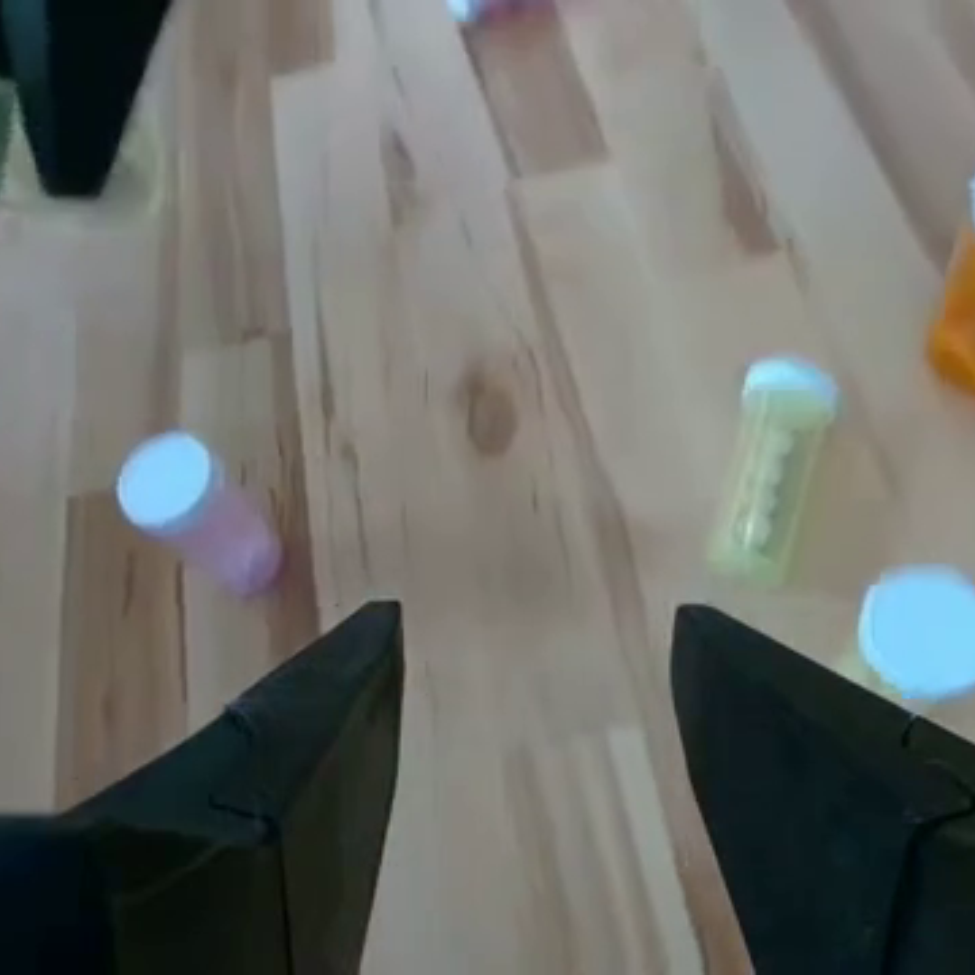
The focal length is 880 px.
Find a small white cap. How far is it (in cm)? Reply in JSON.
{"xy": [930, 613], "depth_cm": 18.0}
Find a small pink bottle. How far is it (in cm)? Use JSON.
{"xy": [182, 502], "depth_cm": 22.6}
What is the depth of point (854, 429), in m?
0.265
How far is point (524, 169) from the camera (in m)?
0.338
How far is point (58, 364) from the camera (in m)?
0.337
